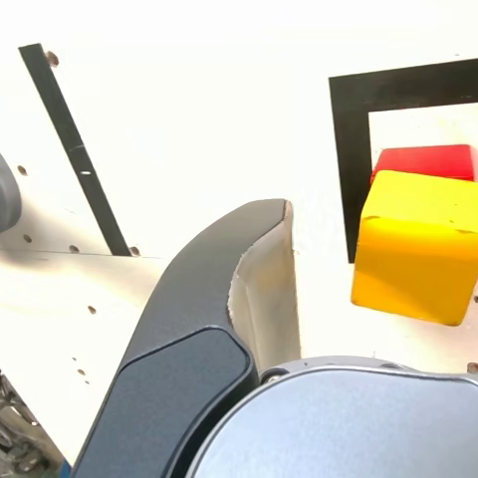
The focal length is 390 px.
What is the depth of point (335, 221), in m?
0.225
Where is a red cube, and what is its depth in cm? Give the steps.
Pixel: (423, 160)
Edge pixels: (378, 160), (473, 162)
Size in pixels = sqrt((473 - 378)^2 + (162 - 160)^2) = 95 px
Real size ≈ 4.0 cm
Distance from the camera = focal length * real size / size in pixels = 390 * 4.0 / 95 = 16.4 cm
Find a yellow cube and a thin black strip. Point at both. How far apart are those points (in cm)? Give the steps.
Yellow cube: pixel (421, 246), depth ≈ 12.4 cm
Thin black strip: pixel (74, 139), depth ≈ 25.9 cm
Difference across the image ≈ 19.9 cm
Depth difference = 25.9 - 12.4 = 13.5 cm
Distance = sqrt(difference across the image^2 + depth difference^2) = sqrt(19.9^2 + 13.5^2) = 24.0 cm
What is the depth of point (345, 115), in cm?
19.3
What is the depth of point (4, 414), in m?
2.538
